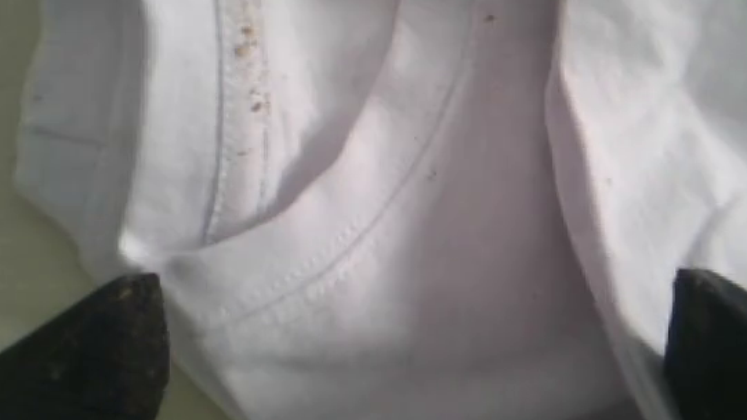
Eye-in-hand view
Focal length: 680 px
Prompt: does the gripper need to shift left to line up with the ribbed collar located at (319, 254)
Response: yes

